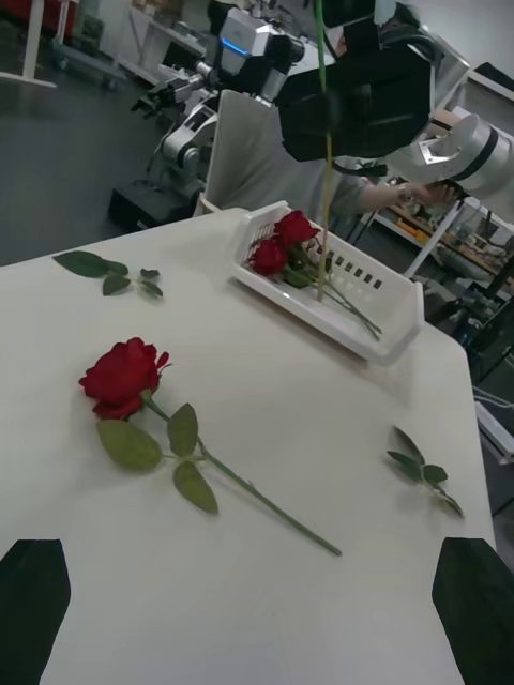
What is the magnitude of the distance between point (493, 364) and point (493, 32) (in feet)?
12.880

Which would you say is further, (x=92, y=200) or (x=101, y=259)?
(x=92, y=200)

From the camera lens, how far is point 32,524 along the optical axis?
1.039 ft

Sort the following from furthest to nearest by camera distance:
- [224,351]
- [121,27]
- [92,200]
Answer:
[121,27] > [92,200] > [224,351]

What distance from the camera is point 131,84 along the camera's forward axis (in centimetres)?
586.9

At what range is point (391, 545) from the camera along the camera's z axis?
1.503 feet

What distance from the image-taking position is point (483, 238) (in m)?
3.144

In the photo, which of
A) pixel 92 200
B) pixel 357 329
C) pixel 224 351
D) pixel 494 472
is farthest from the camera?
pixel 92 200

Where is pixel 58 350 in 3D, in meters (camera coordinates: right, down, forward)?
(-0.218, 0.009, 0.465)

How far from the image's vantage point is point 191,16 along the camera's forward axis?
219.02 inches

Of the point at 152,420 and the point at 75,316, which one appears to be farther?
the point at 75,316

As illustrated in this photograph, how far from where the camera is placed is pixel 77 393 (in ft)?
1.415

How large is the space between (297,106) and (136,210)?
7.062 feet

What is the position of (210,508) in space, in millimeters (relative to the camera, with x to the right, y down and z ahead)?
(-41, 156, 392)

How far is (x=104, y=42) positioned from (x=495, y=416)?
21.944 ft

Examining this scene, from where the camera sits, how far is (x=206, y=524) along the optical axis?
0.380 metres

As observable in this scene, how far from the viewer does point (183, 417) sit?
39.9 centimetres

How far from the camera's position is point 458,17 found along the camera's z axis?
462.3cm

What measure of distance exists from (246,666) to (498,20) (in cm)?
625.9

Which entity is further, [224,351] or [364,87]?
[224,351]

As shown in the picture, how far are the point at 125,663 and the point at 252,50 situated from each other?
7.663ft

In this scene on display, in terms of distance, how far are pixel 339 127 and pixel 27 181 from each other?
2540 millimetres

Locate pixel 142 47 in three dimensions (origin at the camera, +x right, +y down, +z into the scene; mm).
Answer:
(-1567, -4154, 5830)
